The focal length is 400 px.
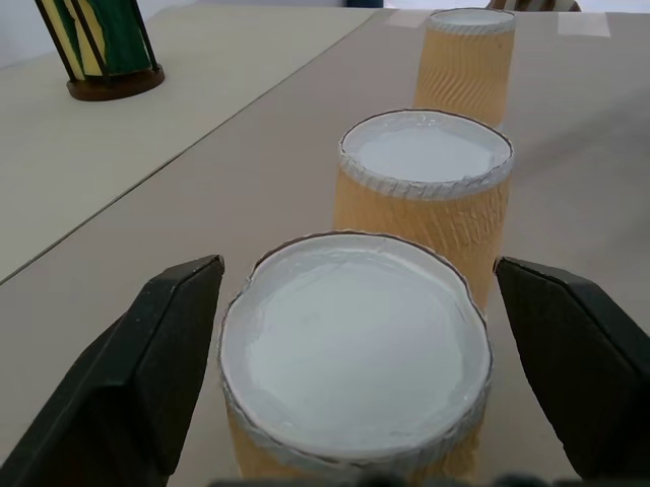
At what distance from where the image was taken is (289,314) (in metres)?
0.083

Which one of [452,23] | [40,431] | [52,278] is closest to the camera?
[40,431]

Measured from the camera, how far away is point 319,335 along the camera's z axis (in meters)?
0.080

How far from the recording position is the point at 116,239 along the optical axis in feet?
0.765

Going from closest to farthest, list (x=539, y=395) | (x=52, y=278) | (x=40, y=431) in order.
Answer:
(x=40, y=431) → (x=539, y=395) → (x=52, y=278)

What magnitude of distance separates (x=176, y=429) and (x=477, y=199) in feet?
0.325

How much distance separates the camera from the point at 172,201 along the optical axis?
0.263 meters

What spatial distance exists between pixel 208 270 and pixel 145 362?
0.118 feet

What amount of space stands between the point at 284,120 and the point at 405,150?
248mm

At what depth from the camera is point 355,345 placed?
7.8 centimetres

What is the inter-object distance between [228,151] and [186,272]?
24.8 cm

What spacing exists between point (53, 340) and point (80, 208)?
0.114 metres

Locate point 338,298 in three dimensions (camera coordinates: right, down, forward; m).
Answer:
(0.002, 0.012, 0.087)

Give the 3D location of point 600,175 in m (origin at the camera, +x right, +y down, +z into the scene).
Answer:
(0.179, -0.046, 0.264)

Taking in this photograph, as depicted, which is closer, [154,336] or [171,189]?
[154,336]

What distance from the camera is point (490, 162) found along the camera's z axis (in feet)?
0.401

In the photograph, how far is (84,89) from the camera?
426 mm

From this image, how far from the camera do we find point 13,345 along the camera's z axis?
0.176 metres

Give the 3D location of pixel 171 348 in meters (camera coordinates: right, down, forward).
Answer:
(-0.027, 0.018, 0.070)

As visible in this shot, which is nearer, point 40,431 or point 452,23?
point 40,431

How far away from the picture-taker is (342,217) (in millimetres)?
136

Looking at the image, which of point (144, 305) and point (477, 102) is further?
point (477, 102)

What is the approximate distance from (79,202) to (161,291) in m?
0.239
